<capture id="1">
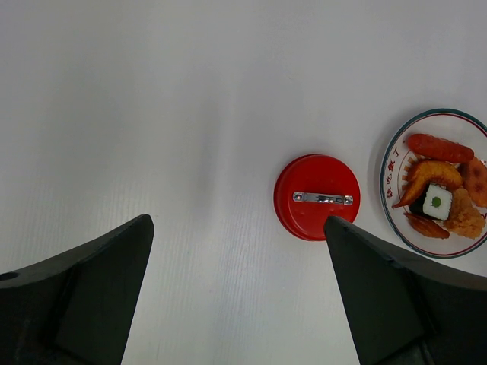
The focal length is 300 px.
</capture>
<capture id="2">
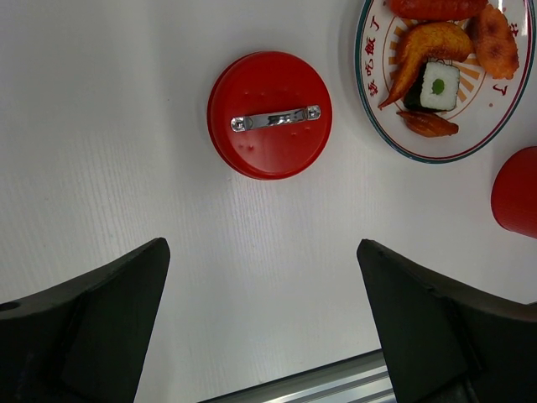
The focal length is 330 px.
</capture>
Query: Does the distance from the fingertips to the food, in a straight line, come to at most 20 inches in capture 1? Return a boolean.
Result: true
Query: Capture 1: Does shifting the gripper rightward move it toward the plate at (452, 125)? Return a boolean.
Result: true
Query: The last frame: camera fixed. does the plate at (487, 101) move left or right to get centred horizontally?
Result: left
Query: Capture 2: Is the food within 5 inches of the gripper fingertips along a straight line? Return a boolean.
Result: false
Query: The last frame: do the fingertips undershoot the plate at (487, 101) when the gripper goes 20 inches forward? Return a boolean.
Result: false
